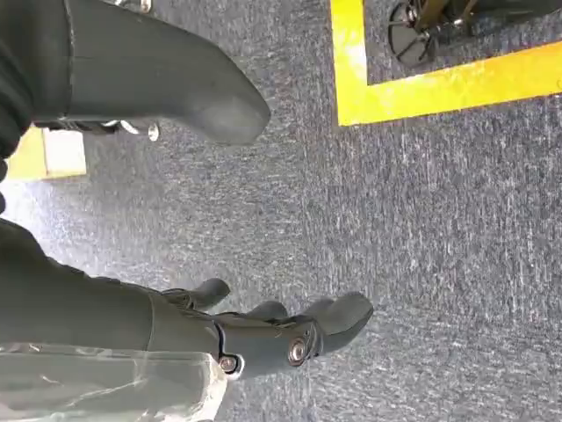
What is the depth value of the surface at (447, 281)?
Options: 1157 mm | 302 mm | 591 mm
591 mm

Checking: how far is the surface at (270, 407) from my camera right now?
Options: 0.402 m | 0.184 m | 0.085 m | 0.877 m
0.877 m

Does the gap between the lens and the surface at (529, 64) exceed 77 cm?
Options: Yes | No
No

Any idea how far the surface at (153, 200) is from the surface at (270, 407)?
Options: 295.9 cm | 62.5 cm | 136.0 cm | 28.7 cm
62.5 cm

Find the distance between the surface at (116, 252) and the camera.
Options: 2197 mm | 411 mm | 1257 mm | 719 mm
1257 mm

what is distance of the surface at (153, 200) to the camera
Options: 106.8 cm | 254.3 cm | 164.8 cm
106.8 cm

